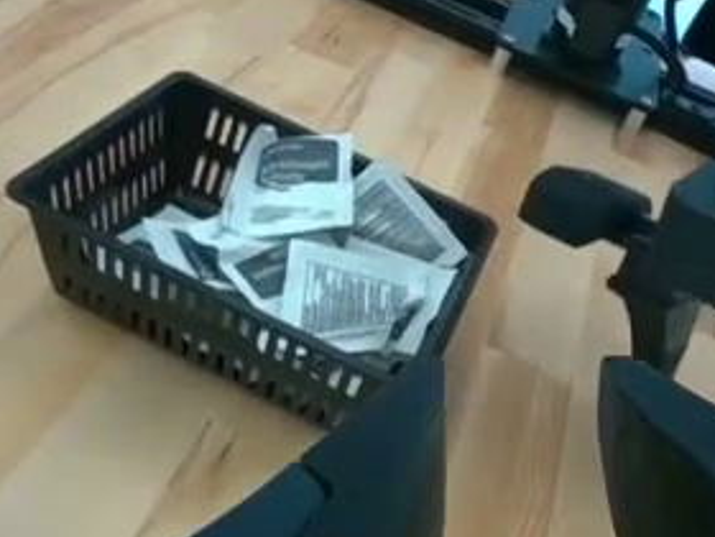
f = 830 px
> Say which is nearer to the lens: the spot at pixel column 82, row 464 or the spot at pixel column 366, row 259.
the spot at pixel column 82, row 464
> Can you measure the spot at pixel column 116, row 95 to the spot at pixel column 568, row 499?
30.6 centimeters
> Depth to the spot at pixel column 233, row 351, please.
30.8 centimeters
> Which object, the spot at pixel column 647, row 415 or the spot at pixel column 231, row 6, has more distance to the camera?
the spot at pixel column 231, row 6
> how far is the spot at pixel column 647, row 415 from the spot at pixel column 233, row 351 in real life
23.6 centimeters
